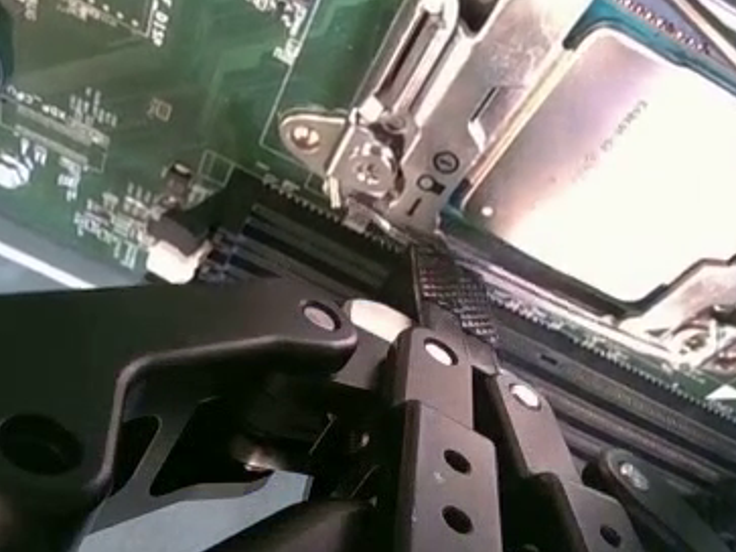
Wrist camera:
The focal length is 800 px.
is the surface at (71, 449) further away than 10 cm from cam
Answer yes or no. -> No
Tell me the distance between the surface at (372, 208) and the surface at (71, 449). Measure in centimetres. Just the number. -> 8.4
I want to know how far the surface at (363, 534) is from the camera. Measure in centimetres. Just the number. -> 8.3
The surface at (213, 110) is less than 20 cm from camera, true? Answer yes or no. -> Yes
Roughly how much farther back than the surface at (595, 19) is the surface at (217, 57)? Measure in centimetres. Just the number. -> 2.8
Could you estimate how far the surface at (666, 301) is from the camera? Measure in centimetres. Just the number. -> 14.2
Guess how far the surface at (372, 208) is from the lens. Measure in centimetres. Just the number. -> 14.7
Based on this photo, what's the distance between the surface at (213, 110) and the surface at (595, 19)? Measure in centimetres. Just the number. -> 6.9
